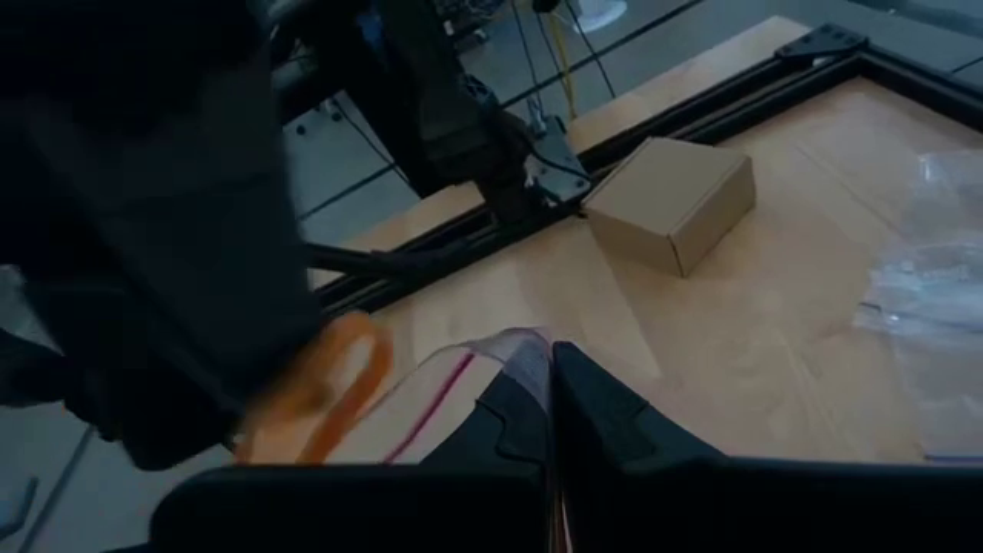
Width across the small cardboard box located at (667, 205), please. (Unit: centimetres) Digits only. 12.2
